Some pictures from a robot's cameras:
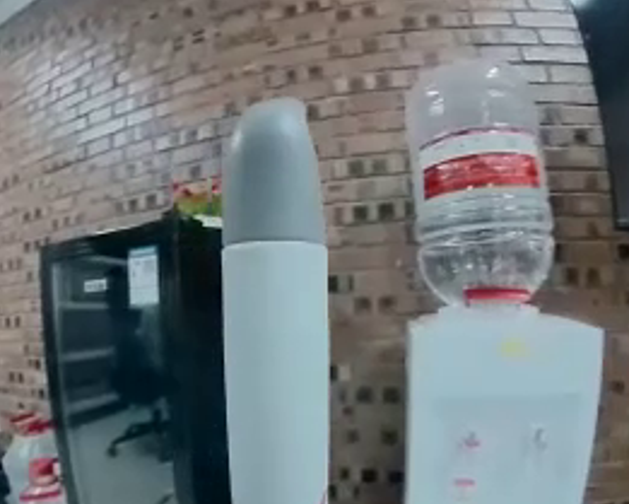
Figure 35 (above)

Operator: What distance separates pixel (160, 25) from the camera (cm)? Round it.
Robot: 124
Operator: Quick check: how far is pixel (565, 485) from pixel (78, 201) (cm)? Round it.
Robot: 164
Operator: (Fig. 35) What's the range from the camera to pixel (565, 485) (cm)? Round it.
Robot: 47
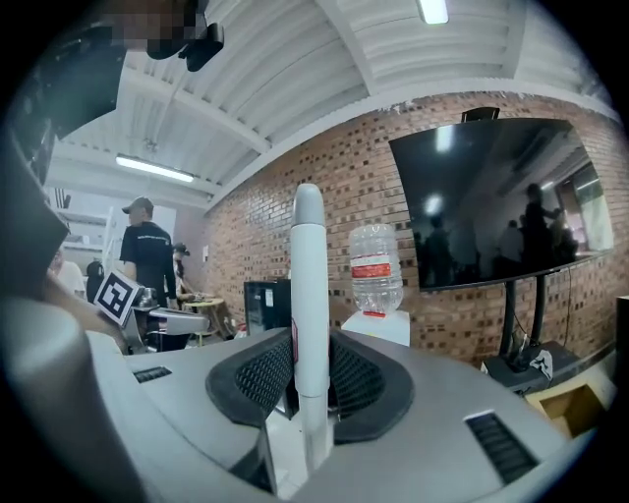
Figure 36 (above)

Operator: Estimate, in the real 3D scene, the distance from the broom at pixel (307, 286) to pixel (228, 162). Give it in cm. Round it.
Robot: 307
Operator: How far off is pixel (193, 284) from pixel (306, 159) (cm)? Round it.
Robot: 412
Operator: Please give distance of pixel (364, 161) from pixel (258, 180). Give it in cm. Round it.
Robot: 142
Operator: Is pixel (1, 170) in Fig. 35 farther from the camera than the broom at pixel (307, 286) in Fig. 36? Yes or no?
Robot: Yes
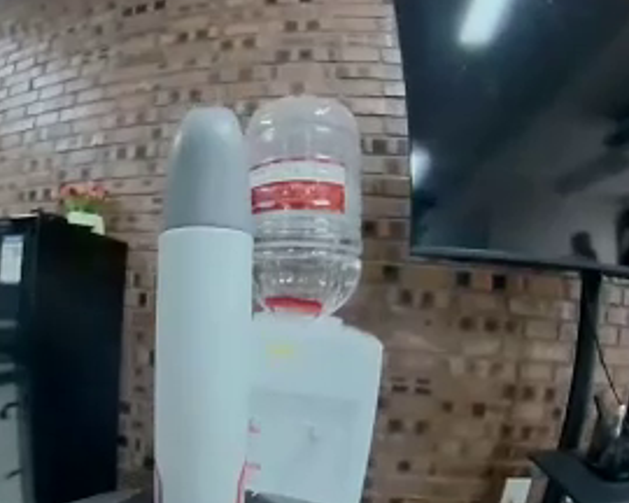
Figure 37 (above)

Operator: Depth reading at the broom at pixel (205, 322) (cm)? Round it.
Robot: 7
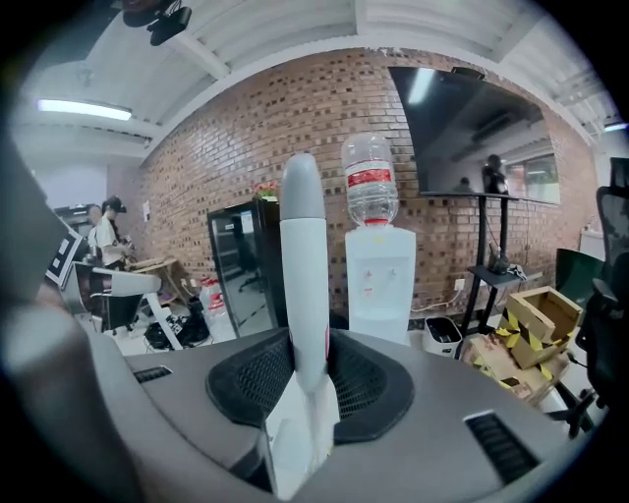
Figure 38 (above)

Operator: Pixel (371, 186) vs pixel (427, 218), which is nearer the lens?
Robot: pixel (371, 186)
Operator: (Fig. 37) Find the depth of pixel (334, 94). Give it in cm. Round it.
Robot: 112
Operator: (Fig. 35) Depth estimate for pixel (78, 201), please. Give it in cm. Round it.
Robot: 125
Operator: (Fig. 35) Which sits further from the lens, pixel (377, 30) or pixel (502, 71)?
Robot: pixel (377, 30)
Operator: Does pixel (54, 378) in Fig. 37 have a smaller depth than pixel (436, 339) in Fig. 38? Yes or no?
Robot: Yes
